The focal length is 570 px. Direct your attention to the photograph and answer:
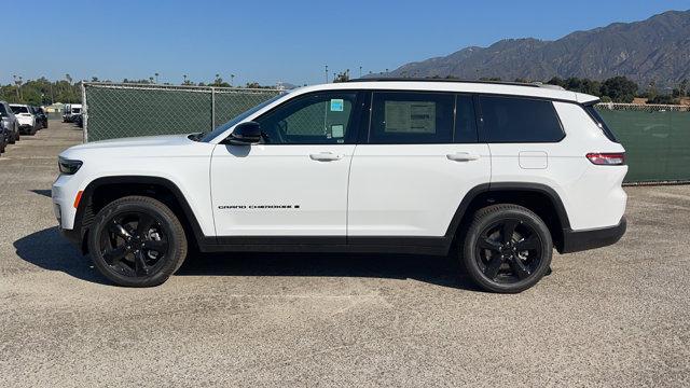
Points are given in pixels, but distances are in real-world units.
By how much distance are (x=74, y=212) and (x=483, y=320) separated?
11.5ft

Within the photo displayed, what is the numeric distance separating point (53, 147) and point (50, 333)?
66.6 ft

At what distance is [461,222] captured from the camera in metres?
5.07

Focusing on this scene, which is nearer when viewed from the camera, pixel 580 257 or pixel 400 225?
pixel 400 225

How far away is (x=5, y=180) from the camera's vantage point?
11.5m

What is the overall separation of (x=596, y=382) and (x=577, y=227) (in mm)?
1796

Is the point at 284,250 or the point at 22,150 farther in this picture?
the point at 22,150

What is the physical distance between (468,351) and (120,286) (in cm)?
304

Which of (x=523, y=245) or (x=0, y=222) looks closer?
(x=523, y=245)

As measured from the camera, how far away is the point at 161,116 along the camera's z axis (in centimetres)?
900

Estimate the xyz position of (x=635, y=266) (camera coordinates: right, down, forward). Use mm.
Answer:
(3048, 763, 5973)

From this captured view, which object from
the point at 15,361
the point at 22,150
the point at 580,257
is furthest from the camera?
the point at 22,150

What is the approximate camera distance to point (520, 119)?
16.3ft

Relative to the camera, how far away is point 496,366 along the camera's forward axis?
3635 mm

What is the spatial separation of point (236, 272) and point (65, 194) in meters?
1.67

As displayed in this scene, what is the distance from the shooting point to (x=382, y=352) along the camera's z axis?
3.79m

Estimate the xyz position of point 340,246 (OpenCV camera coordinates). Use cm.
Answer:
(-4, 45, 495)

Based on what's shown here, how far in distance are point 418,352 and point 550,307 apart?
151 cm

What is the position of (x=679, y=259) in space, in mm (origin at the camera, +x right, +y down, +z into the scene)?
(3716, 724, 6320)

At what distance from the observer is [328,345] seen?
391 cm

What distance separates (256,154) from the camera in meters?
4.81

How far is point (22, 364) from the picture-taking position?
3.54 m

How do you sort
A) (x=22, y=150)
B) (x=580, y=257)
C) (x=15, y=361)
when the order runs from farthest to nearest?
(x=22, y=150)
(x=580, y=257)
(x=15, y=361)
